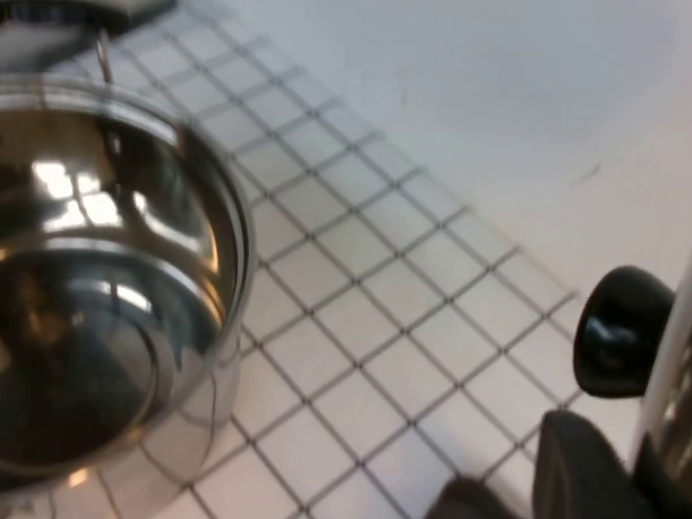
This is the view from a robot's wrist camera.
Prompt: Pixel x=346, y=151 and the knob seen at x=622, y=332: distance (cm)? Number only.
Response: 39.0

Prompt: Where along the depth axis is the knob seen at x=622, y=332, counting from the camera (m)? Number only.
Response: 0.162

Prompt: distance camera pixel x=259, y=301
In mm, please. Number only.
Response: 445

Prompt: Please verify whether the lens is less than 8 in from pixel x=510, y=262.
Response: no

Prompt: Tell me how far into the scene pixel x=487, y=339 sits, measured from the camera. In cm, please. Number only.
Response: 44.6

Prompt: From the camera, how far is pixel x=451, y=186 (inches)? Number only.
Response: 20.3

